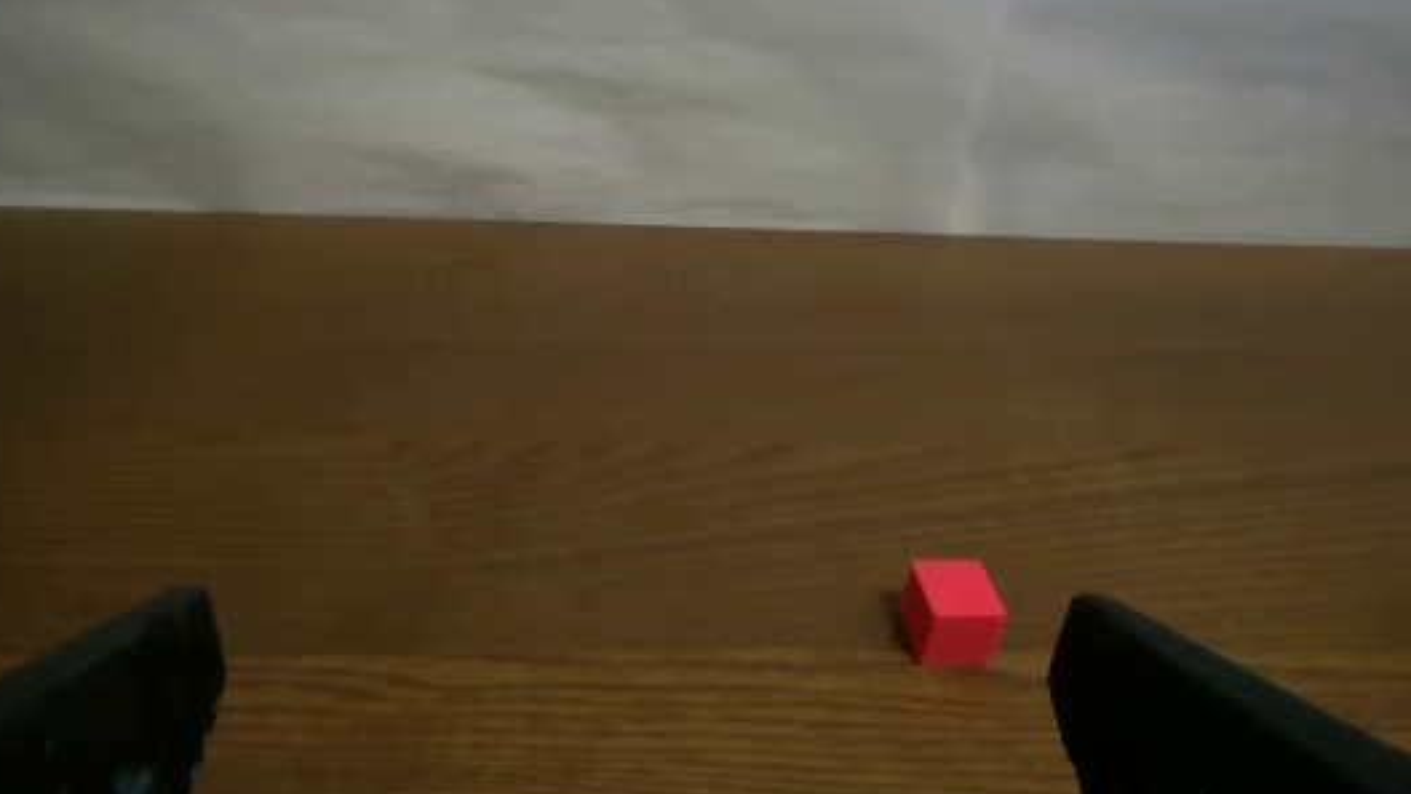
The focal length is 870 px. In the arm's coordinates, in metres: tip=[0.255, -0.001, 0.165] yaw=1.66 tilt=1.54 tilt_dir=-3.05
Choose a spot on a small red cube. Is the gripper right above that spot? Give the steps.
Small red cube: pixel (950, 608)
Going straight down, the gripper lands: below the image
Error right in the image: about 0.109 m
Error up in the image: about 0.156 m
Image right, in the arm's axes = (cos(yaw), sin(yaw)) = (cos(1.66), sin(1.66)) = (-0.089, 0.996)
Image up, in the arm's axes = (-sin(yaw), cos(yaw)) = (-0.996, -0.089)
Move = error right * image right + error up * image up = 0.109 * (-0.089, 0.996) + 0.156 * (-0.996, -0.089) = (-0.165, 0.095) m
New position = tip + move = (0.255, -0.001) + (-0.165, 0.095) = (0.090, 0.094) m
Distance to move = sqrt((-0.165)^2 + 0.095^2) = 0.190 m
Lined up (within 0.02 m)? 0.190 >= 0.02, so no
